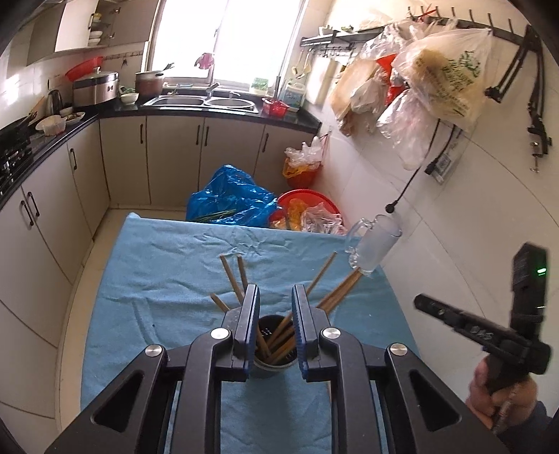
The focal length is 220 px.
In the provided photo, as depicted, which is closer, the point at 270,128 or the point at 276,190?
the point at 270,128

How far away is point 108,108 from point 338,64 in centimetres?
147.1

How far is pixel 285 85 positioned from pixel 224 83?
504 millimetres

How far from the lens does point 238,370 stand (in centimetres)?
6.5

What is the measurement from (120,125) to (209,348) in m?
1.491

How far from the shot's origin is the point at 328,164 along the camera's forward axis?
118.4cm

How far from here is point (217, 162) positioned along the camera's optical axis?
53.14 inches

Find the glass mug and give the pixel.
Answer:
[372,246]

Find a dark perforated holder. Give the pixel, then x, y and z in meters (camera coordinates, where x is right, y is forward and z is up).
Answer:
[274, 353], at (-0.007, 0.285, -0.185)

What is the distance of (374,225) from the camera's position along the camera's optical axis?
49.5cm

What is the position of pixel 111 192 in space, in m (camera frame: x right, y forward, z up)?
(-1.260, 1.290, 0.270)

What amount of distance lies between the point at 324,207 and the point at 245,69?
137.8 centimetres

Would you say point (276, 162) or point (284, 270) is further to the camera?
point (276, 162)

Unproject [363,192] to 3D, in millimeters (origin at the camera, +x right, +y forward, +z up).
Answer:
(361, 896, 151)

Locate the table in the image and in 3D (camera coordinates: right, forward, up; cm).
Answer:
(163, 281), at (-23.0, 38.2, -10.7)

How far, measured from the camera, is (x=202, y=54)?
1079 mm

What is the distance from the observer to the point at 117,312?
0.299m

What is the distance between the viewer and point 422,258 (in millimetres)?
582

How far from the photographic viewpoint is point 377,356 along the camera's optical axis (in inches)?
2.52

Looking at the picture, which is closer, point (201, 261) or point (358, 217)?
point (201, 261)
